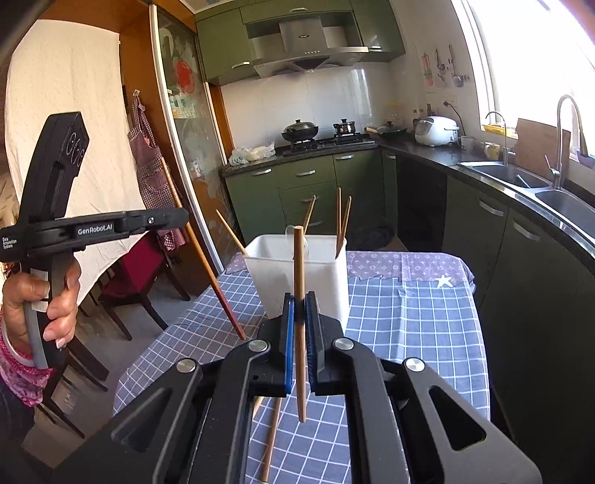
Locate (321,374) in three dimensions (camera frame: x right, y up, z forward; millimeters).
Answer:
(9, -44, 69)

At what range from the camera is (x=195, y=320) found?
17.58 inches

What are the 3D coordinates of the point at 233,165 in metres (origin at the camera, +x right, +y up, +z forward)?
(-0.547, 0.707, 1.876)

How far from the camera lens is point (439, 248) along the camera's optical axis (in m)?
1.074

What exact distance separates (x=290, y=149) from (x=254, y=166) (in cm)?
44.2

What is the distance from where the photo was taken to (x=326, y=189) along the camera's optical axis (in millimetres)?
1803

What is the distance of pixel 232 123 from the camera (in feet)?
6.521

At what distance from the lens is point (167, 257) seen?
151.7 centimetres

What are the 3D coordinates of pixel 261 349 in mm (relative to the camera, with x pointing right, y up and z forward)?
(-13, -39, 79)

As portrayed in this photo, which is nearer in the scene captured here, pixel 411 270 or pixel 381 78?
pixel 411 270

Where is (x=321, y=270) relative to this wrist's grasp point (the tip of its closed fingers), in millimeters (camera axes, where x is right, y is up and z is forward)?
(30, 7, 148)

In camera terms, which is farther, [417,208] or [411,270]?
[417,208]

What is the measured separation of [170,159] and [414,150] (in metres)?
1.467

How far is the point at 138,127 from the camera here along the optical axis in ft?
3.222

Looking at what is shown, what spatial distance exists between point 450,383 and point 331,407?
171 millimetres

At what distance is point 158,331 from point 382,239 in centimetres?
194.6

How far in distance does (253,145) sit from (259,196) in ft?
2.179

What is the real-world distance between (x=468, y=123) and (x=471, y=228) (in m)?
0.962

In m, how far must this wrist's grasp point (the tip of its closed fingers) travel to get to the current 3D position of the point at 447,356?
0.291

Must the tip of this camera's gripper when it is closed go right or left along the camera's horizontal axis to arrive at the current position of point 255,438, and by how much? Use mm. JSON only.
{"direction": "left", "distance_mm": 54}

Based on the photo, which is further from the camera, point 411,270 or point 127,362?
point 127,362

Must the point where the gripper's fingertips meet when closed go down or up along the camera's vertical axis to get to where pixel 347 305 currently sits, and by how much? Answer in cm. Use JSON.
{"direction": "down", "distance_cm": 5.7}

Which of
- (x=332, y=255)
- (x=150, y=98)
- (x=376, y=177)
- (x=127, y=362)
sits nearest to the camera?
(x=332, y=255)

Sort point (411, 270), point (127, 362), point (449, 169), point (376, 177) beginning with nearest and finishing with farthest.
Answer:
point (411, 270), point (449, 169), point (127, 362), point (376, 177)

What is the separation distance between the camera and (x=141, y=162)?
1059 mm

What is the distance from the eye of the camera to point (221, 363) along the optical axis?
0.071 metres

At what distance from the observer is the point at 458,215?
824mm
